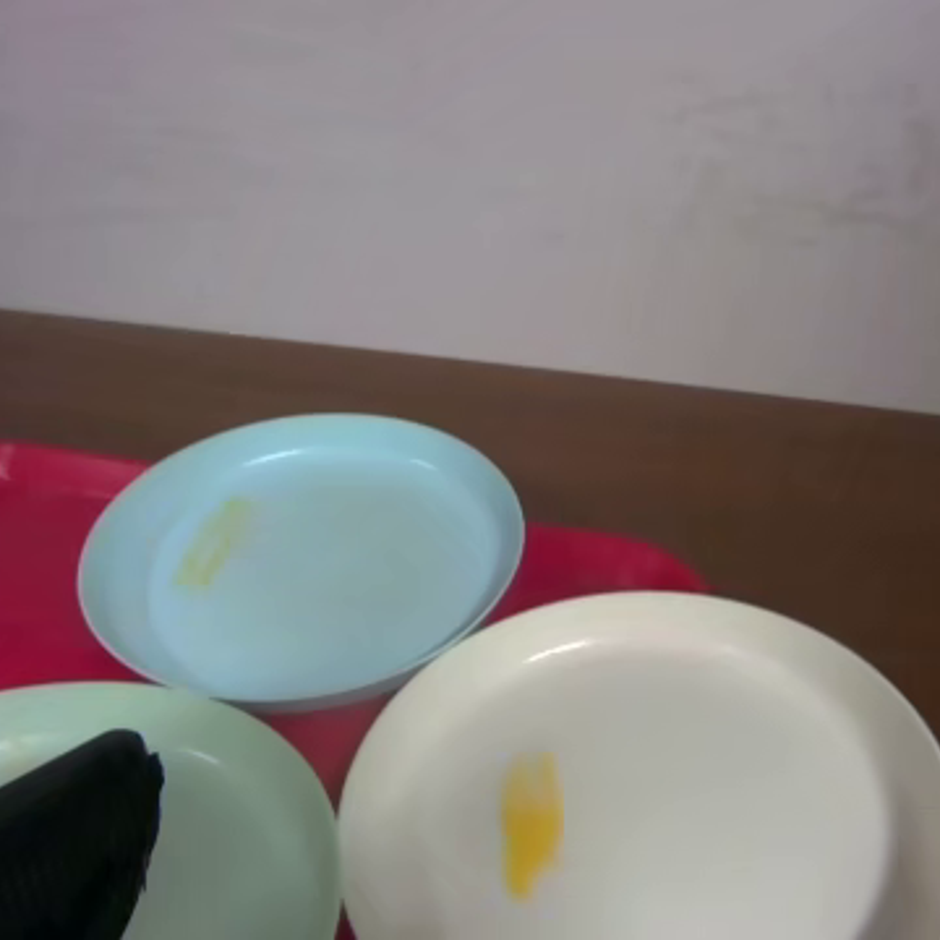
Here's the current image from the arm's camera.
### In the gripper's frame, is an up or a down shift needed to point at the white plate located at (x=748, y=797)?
Shift down.

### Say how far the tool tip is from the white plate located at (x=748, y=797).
20.4 centimeters in a straight line.

